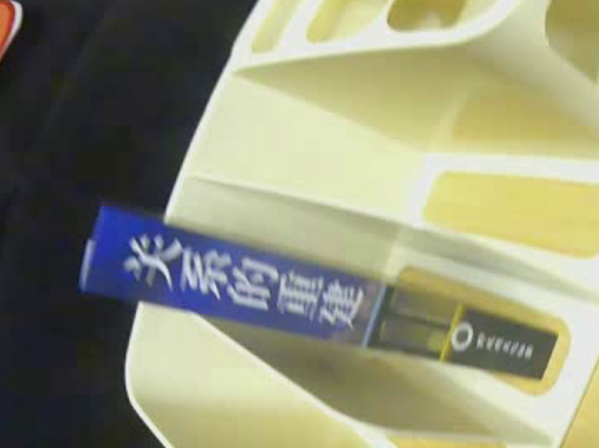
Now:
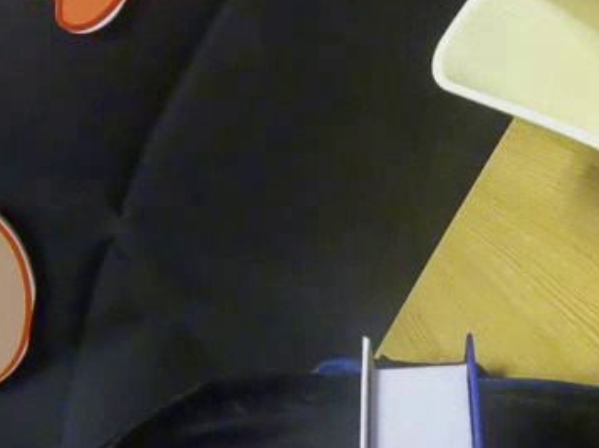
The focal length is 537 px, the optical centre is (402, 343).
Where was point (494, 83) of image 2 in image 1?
[164, 379]
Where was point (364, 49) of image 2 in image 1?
[107, 301]
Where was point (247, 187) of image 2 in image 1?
[56, 429]
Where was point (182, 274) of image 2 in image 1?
out of view
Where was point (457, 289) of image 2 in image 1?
out of view
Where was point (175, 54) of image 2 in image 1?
out of view
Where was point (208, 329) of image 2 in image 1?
out of view
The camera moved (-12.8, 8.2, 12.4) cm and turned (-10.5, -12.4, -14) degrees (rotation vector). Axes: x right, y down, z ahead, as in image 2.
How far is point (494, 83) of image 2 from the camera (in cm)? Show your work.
Match in image 1: (164, 379)
Lens distortion: too large to triangulate
Depth by eye ≈ 24.3 cm
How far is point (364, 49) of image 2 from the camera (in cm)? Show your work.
Match in image 1: (107, 301)
Lens distortion: too large to triangulate
Depth by eye ≈ 39.2 cm
